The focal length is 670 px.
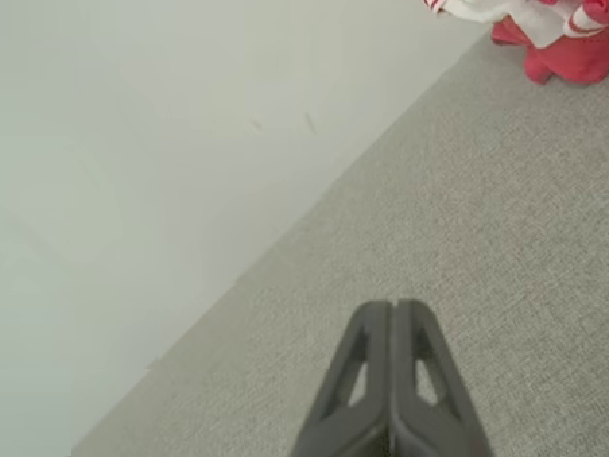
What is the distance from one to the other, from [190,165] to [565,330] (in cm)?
46.6

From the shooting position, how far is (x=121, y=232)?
0.64 meters

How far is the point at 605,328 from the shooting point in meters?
0.17

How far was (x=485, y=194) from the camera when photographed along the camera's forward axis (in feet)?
0.86

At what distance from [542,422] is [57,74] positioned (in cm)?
51.3

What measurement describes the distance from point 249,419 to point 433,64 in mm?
369

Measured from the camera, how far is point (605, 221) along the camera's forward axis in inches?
7.87

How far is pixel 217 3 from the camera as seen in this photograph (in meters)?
0.55

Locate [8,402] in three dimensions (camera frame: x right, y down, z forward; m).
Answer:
(-0.309, 0.185, 0.735)

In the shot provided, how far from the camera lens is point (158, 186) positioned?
0.62 meters

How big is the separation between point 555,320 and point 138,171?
48.2cm

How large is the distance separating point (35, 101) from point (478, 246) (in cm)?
45.7

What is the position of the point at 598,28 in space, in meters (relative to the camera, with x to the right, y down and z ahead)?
(0.091, -0.063, 0.202)

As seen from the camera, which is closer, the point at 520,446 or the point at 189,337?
the point at 520,446

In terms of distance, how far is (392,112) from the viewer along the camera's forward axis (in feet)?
1.91

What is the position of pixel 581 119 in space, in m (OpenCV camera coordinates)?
(0.103, -0.042, 0.242)

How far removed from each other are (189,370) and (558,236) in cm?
25.8

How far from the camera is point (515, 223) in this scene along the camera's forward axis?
235 mm

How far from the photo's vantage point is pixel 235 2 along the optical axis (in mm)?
548
